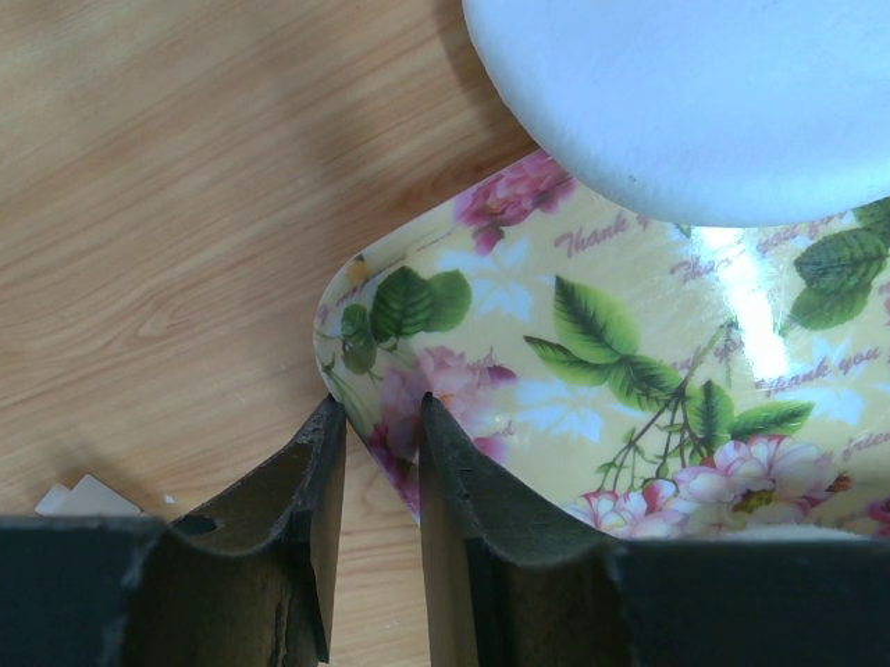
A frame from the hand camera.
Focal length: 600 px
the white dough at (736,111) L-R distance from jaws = 6 centimetres right
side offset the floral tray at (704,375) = 8 centimetres right
